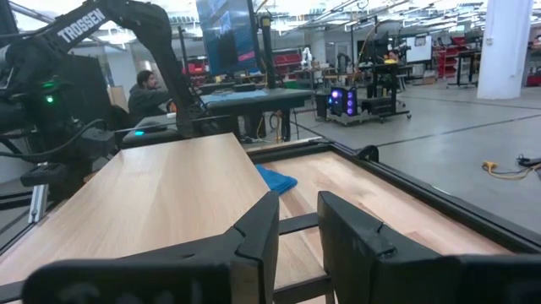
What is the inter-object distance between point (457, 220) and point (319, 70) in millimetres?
5020

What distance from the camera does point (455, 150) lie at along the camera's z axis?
3028 mm

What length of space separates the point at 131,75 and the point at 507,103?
249.55 inches

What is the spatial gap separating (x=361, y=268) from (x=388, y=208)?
456 millimetres

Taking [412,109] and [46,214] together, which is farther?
[412,109]

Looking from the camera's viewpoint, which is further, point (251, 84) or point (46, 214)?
point (251, 84)

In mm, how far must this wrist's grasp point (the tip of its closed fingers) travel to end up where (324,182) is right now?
514

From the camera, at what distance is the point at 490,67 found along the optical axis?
185.54 inches

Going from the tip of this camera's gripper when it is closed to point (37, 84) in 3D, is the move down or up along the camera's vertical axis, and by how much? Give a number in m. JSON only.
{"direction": "up", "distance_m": 0.128}

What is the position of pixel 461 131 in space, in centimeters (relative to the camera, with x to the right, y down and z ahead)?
(254.6, -29.4, 362.2)

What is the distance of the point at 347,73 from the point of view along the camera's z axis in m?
4.925

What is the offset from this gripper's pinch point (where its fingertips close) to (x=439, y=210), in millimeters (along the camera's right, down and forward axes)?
(269, 77, 341)

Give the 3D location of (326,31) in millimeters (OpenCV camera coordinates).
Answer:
(1040, -2280, 5110)

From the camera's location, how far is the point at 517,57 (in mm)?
4477

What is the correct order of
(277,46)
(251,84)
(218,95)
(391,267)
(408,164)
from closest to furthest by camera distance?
(391,267), (218,95), (251,84), (408,164), (277,46)

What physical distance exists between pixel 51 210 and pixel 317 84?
5106 millimetres

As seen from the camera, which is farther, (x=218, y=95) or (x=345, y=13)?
(x=345, y=13)

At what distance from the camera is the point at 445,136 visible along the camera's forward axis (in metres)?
3.509

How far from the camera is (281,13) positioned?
4919 mm

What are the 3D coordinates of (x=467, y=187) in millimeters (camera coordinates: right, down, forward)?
(1636, 289, 2266)

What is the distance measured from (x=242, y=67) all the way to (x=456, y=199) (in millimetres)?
859

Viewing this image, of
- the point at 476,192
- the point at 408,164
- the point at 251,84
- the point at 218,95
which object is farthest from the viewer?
the point at 408,164

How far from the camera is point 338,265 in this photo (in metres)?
0.084

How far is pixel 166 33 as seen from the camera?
0.609 meters

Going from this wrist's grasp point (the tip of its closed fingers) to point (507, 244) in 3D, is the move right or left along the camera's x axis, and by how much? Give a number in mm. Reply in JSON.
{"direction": "right", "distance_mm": 296}

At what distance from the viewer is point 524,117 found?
3.885m
